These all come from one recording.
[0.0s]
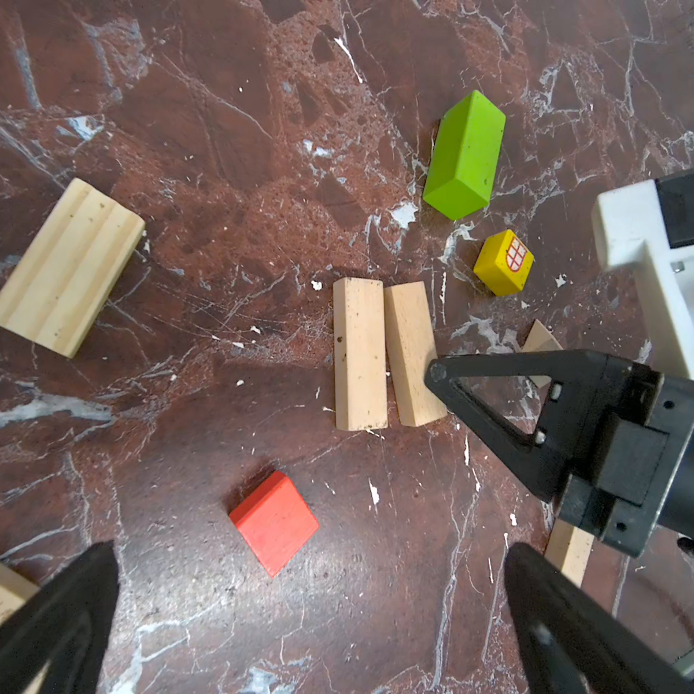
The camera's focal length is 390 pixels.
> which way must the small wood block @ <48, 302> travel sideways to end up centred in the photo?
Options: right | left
right
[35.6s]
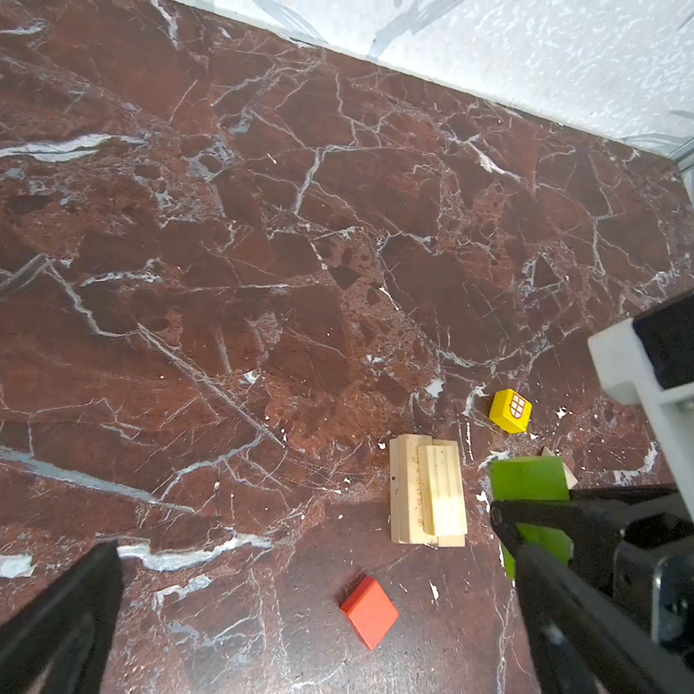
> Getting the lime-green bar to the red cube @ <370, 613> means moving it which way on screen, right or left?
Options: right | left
left
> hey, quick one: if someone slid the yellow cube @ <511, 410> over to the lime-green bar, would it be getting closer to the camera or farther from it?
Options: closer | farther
closer
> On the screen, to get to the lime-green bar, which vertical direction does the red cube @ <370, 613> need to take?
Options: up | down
up
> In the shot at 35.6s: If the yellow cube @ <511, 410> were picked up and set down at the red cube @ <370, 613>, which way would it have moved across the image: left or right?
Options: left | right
left
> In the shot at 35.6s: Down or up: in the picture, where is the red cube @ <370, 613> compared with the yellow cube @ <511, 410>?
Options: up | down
down
